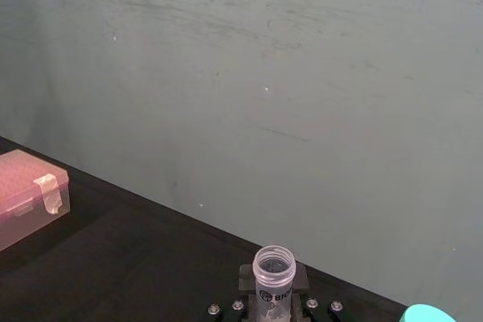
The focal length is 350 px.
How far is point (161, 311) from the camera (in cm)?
30.8
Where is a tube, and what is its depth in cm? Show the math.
Position in the image: (273, 280)
Edges: (256, 295), (290, 295)
Size in pixels = 290 - 256 = 34 px
Real size ≈ 1.4 cm
Depth = focal length * real size / size in pixels = 350 * 1.4 / 34 = 14.4 cm
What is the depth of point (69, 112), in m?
0.948
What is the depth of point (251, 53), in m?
0.685
